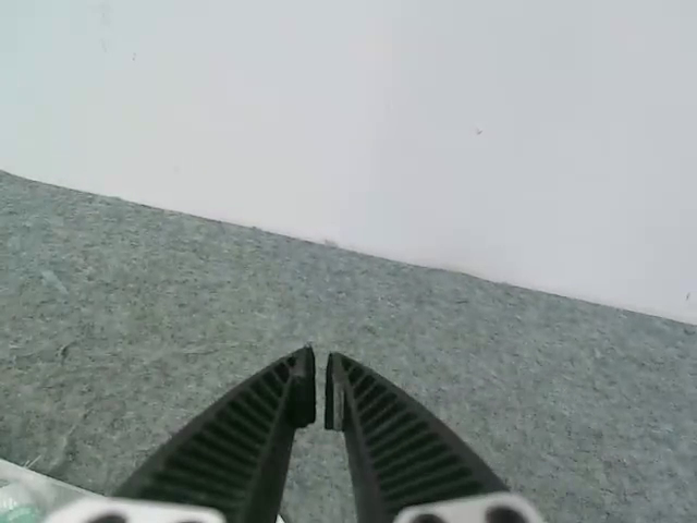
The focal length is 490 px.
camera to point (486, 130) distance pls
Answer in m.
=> 0.338 m, roughly.
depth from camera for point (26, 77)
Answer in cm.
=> About 35.9 cm.
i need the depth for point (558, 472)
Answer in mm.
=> Close to 284 mm.
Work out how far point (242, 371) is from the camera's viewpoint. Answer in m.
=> About 0.296 m.
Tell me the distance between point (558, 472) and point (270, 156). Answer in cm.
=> That's roughly 28.6 cm.
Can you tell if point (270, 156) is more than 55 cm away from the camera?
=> no
